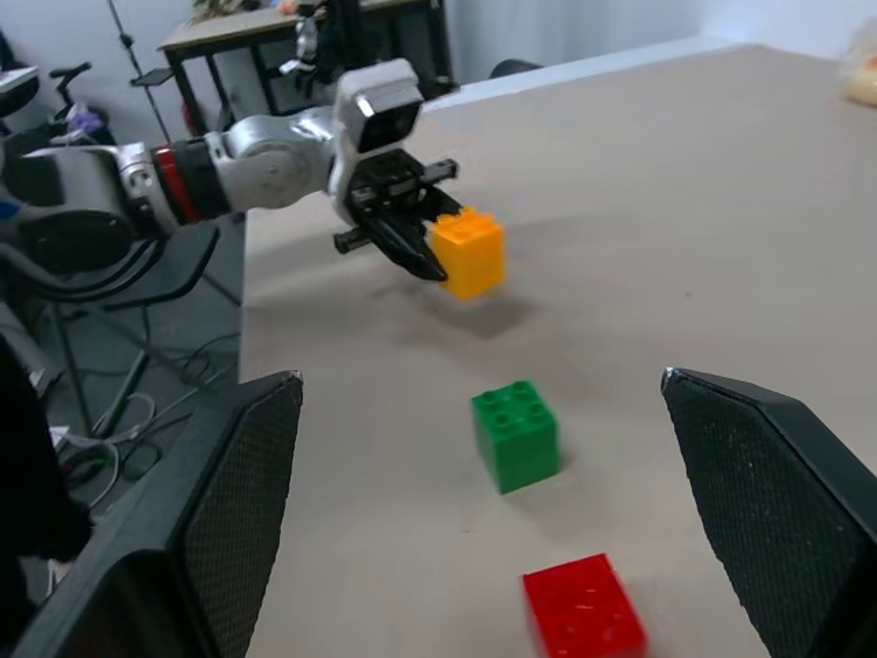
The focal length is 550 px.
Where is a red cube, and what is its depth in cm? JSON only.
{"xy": [583, 616], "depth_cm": 16.6}
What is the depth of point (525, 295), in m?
0.370
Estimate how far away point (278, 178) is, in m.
0.380
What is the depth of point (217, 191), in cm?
37.4
